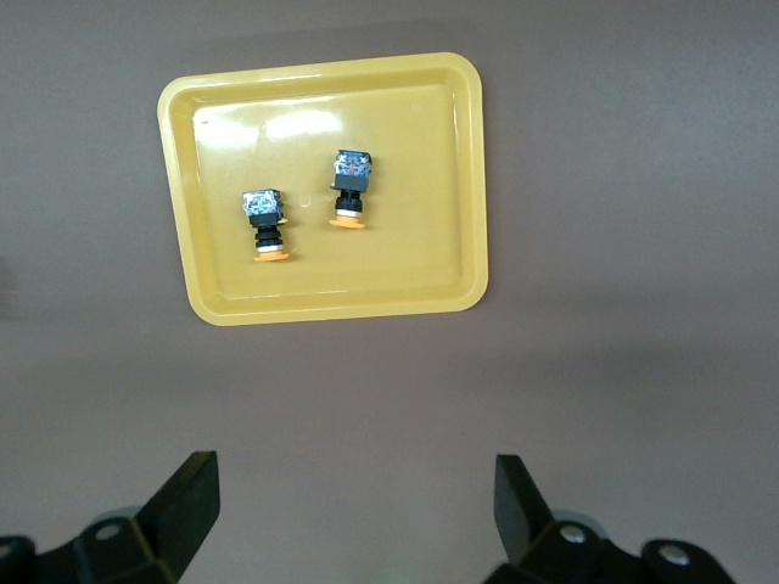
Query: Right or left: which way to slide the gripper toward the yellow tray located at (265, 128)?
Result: left
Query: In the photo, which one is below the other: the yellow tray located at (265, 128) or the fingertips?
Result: the fingertips
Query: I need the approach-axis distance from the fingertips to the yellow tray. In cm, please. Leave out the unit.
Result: 38
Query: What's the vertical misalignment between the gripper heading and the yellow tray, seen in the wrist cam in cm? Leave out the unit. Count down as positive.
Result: -20
